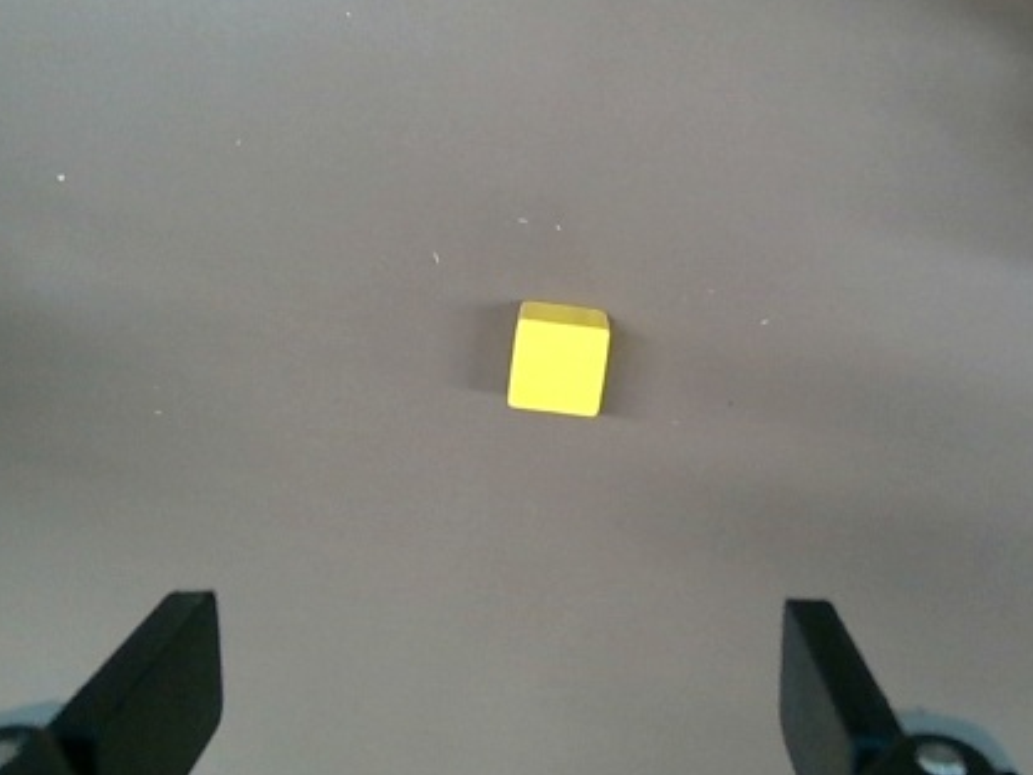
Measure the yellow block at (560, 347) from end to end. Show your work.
Actual size ≈ 6.1 cm
Endpoints: (553, 412), (566, 304)
Apparent size = √((566 − 553)² + (412 − 304)²) = 109 px
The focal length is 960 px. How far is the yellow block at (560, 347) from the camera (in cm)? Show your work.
Distance from the camera = focal length × actual size ÷ apparent size = 960 × 6.1 ÷ 109 = 53.7 cm
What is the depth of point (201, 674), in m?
0.15
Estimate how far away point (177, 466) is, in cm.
58.1
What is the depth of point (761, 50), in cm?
53.2
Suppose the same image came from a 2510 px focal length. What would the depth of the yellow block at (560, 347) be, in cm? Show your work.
Distance from the camera = focal length × actual size ÷ apparent size = 2510 × 6.1 ÷ 109 = 140.5 cm
